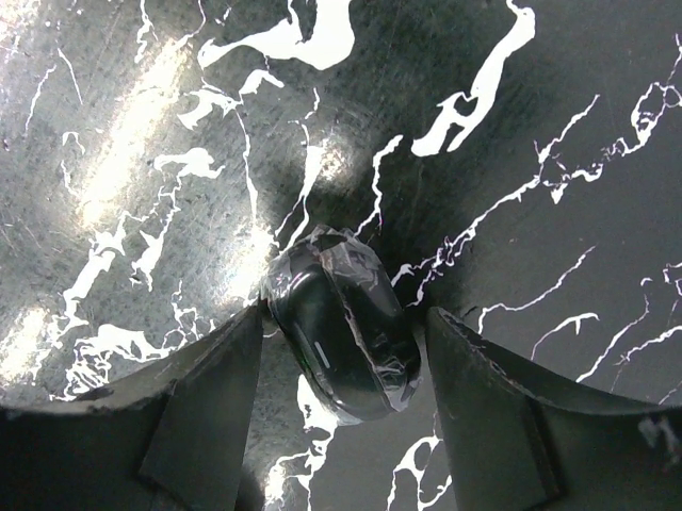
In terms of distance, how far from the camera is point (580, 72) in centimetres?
12.6

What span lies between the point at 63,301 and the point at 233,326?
8.8 centimetres

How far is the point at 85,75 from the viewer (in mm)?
135

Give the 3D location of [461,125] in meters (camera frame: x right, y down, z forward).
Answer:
(0.037, -0.043, 0.133)

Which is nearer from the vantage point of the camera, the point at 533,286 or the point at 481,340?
the point at 481,340

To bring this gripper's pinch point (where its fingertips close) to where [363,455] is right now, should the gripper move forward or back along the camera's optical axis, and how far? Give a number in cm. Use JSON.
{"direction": "forward", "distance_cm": 2.3}

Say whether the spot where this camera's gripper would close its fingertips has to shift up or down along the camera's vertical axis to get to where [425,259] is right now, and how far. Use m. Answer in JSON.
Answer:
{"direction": "up", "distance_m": 0.020}

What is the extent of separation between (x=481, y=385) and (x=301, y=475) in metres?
0.12

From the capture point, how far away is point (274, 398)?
16.7cm

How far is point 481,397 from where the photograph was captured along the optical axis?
0.09 metres

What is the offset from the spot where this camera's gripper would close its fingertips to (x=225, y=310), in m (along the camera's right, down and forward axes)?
(-0.043, 0.000, 0.008)

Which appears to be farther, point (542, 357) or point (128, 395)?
point (542, 357)

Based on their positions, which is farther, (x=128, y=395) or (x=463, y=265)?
(x=463, y=265)

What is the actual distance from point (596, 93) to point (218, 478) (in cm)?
15.2

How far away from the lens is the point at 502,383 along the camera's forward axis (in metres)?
0.08

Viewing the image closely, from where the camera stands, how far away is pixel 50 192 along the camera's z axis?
0.15 m

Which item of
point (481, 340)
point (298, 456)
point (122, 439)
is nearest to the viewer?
point (122, 439)

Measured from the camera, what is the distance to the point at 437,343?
128 mm

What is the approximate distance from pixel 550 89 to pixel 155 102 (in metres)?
0.13

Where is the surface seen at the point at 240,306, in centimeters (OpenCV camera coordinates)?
(-3.9, 1.7, 15.6)

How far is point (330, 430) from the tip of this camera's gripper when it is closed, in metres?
0.05

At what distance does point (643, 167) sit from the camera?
13.3 centimetres

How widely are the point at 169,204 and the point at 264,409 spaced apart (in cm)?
8.8

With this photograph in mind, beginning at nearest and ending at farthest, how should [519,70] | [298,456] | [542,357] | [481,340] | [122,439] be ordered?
[122,439] → [481,340] → [519,70] → [542,357] → [298,456]

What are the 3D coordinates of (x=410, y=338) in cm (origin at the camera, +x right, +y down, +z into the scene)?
(2.1, 2.5, 13.6)

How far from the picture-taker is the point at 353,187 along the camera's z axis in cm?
14.1

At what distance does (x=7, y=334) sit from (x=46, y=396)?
3.0cm
